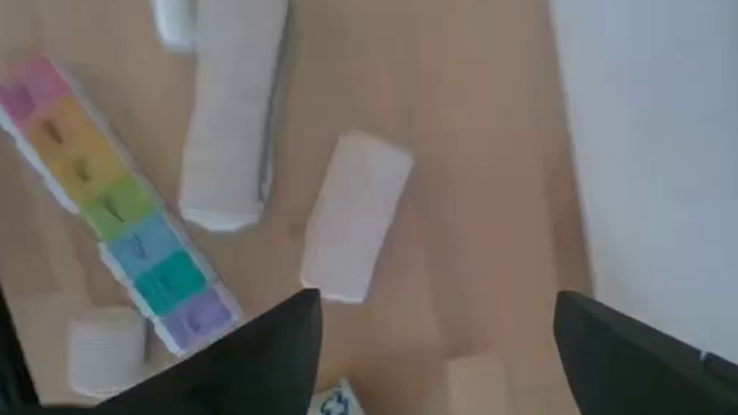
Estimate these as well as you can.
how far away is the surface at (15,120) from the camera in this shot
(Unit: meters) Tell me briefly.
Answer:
Somewhere near 0.338 m.
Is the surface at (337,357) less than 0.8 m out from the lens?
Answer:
yep
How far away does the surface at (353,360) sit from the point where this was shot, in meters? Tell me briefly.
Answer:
The surface at (353,360) sits about 0.360 m away.
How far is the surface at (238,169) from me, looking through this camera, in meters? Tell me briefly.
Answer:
Close to 0.301 m.
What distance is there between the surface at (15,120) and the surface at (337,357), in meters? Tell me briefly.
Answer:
Looks like 0.284 m.
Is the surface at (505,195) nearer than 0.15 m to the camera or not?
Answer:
nope
